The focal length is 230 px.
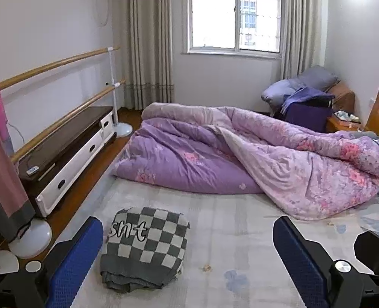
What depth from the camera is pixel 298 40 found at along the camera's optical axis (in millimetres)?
2779

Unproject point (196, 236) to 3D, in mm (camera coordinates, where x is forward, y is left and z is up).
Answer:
(905, -27, -339)

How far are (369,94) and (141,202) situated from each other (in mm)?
2434

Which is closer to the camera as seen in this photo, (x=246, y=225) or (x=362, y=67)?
(x=246, y=225)

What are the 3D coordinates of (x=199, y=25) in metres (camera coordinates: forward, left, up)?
(3.139, -0.160, 1.952)

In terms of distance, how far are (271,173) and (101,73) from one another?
8.798ft

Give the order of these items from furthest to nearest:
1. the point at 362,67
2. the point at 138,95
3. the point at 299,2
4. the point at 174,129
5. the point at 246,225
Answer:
the point at 138,95 → the point at 299,2 → the point at 362,67 → the point at 174,129 → the point at 246,225

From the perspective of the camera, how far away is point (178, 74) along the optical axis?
132.07 inches

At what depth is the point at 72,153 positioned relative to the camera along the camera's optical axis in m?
1.874

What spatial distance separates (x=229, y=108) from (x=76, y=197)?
152.6 centimetres

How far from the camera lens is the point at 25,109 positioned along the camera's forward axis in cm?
161.8

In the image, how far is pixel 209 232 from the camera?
0.927 meters

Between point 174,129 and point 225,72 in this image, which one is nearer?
point 174,129

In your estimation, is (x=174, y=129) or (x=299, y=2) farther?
(x=299, y=2)

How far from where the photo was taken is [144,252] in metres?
0.744

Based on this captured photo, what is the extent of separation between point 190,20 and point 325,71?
6.748ft

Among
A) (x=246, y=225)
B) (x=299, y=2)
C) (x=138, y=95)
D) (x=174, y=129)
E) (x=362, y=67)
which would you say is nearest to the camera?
(x=246, y=225)

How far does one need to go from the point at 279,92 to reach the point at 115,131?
6.922 feet

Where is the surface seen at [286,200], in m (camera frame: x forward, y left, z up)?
(1.047, -0.476, -0.230)

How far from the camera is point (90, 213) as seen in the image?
3.183 feet

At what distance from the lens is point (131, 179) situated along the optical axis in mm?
1197

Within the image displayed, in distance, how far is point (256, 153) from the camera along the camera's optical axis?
118.6 cm

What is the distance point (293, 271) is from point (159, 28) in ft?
11.164
